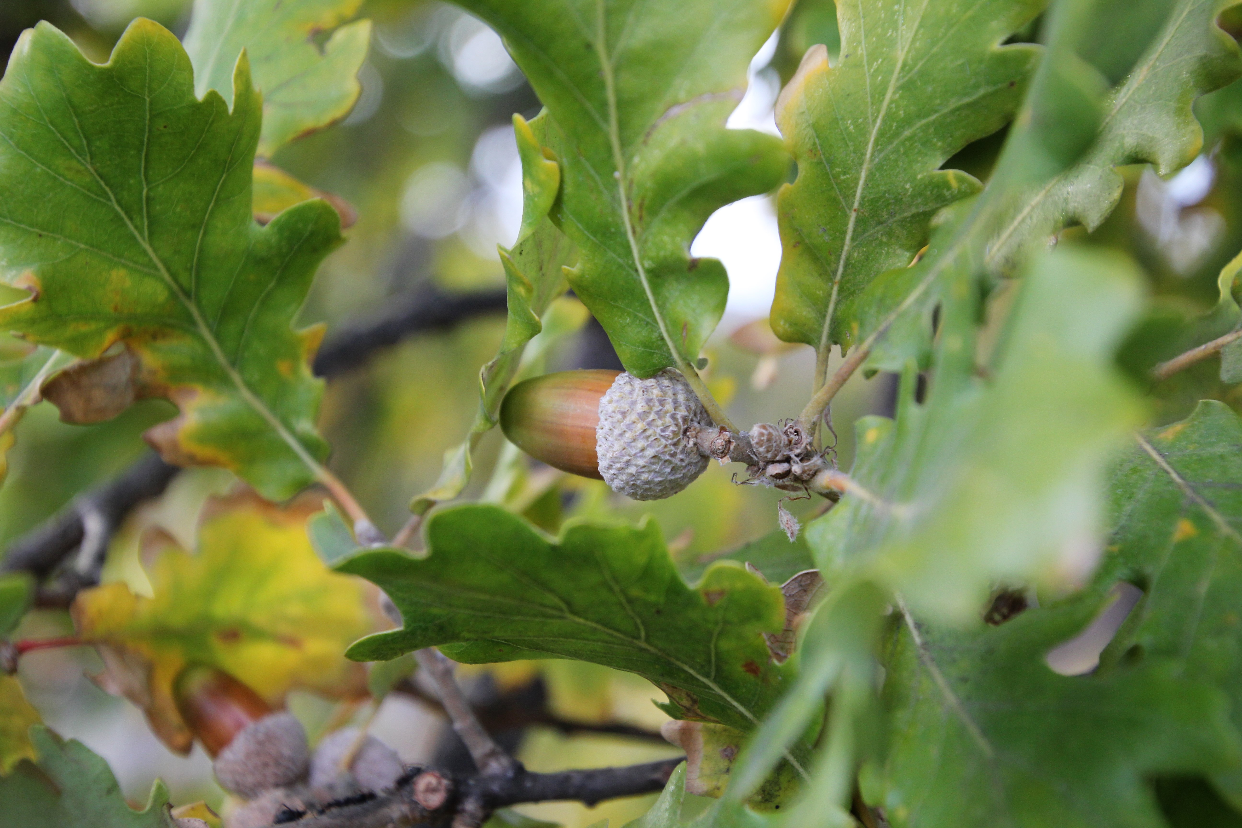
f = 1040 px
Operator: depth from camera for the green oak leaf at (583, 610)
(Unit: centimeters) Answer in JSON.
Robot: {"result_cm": 11.8}
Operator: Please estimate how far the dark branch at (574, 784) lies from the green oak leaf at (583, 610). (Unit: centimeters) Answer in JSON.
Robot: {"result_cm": 6.0}
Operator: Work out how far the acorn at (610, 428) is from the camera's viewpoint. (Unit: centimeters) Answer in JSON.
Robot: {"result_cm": 14.0}
